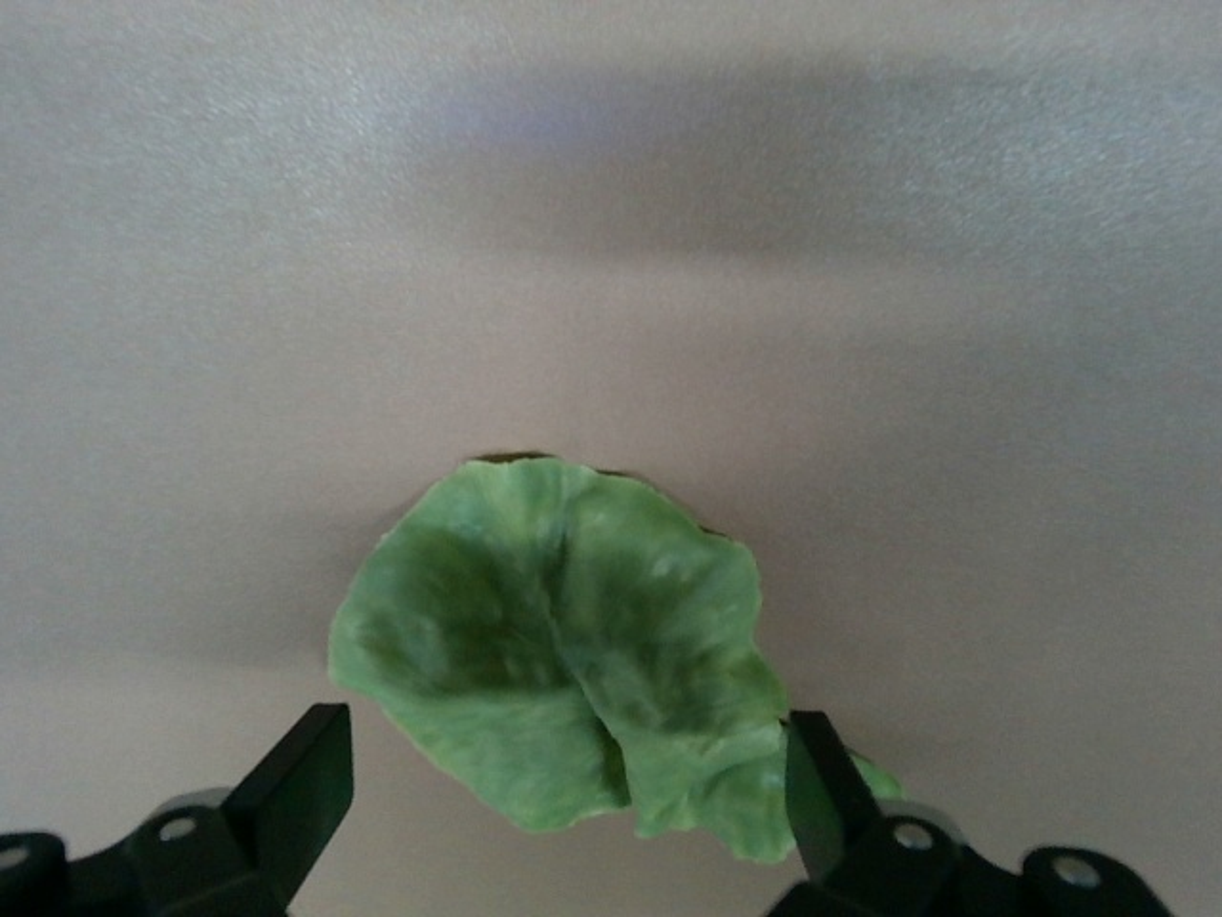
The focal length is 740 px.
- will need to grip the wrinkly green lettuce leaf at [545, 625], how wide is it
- Around 101 millimeters across.
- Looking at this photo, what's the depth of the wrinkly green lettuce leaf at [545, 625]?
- Somewhere near 165 millimeters.
